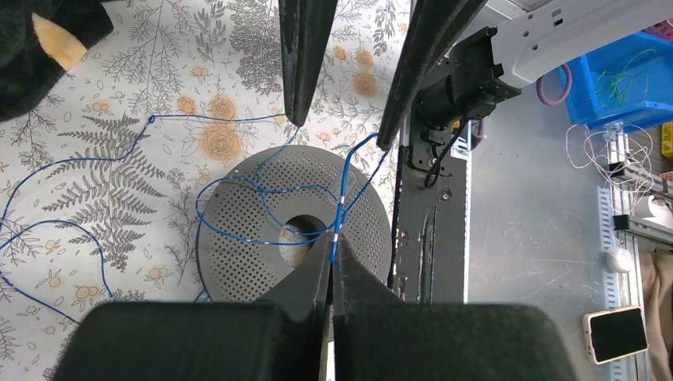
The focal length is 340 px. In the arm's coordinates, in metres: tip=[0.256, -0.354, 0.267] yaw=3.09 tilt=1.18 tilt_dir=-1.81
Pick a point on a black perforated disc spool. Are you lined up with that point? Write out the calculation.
Black perforated disc spool: pixel (244, 267)
Spot straight below the gripper: (253, 264)
Error right in the picture ≈ -0.009 m
Error up in the picture ≈ -0.004 m
Picture right, in the arm's axes = (cos(yaw), sin(yaw)) = (cos(3.09), sin(3.09)) = (-0.999, 0.052)
Picture up, in the arm's axes = (-sin(yaw), cos(yaw)) = (-0.052, -0.999)
Move = error right × picture right + error up × picture up = -0.009 × (-0.999, 0.052) + (-0.004) × (-0.052, -0.999) = (0.009, 0.004) m
Target = tip + move = (0.256, -0.354) + (0.009, 0.004) = (0.265, -0.350) m
Length of the move = √(0.009² + 0.004²) = 0.010 m
Lined up (within 0.02 m)? 0.010 < 0.02, so yes
